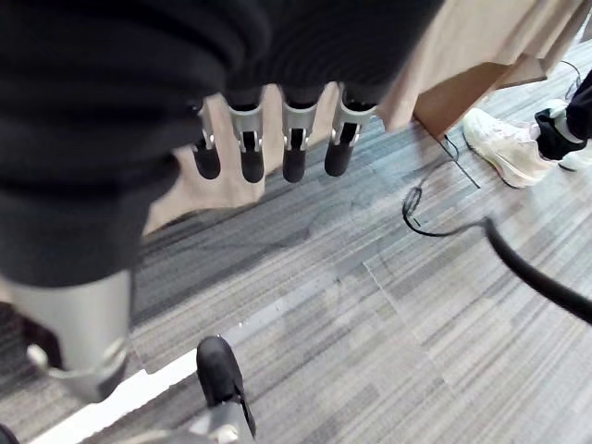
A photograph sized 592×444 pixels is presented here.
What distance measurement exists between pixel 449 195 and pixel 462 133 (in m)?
0.254

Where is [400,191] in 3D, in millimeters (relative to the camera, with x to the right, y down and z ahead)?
(295, -127, 775)

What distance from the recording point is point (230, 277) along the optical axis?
602 mm

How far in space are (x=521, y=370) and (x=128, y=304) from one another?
83.2cm

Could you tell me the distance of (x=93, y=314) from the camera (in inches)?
2.97

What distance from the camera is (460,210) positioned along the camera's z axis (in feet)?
2.574

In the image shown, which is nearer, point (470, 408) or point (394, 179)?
point (470, 408)

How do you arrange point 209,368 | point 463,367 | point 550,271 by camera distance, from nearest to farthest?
point 209,368
point 463,367
point 550,271

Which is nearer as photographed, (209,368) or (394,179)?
(209,368)

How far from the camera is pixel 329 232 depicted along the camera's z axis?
0.687 m

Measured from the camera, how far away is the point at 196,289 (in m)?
0.582

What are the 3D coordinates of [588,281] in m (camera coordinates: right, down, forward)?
(0.796, 0.115, 0.765)

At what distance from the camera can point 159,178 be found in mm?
66

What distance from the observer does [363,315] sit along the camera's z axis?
62.2cm

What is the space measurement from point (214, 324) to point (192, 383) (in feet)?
0.349

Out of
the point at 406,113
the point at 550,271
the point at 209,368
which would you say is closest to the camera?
the point at 406,113

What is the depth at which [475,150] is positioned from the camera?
888 millimetres

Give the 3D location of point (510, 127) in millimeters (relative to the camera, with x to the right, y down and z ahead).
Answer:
(667, -338, 878)

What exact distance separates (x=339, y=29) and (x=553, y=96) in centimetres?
152.3

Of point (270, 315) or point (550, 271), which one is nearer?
point (270, 315)

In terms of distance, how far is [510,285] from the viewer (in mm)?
717

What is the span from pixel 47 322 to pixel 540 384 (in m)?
0.884

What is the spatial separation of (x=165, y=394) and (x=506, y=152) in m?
1.066
